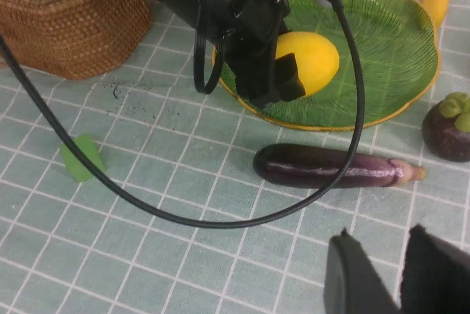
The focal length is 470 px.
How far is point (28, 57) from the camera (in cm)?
60.4
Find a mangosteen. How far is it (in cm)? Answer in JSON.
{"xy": [459, 123], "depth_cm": 43.8}
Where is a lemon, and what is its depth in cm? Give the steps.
Location: (315, 53)
Endpoints: (290, 32), (328, 82)
Size in the image = √((328 − 290)² + (82 − 32)²) = 63 px
Physical size ≈ 6.3 cm
Distance = focal length × physical size / size in the image = 470 × 6.3 / 63 = 47.0 cm
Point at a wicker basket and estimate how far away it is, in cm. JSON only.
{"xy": [74, 29], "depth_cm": 53.3}
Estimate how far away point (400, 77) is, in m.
0.536
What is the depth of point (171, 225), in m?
0.485
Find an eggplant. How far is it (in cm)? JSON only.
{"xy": [294, 165], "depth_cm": 46.3}
